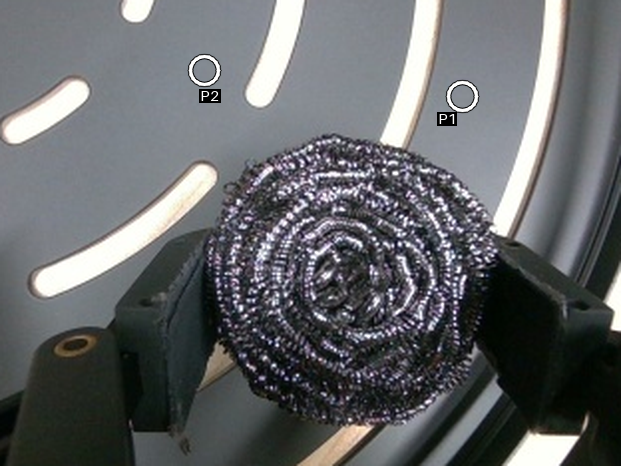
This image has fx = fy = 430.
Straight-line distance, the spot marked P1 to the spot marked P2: 0.076 m.
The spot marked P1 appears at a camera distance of 0.129 m.
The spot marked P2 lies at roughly 0.120 m from the camera.
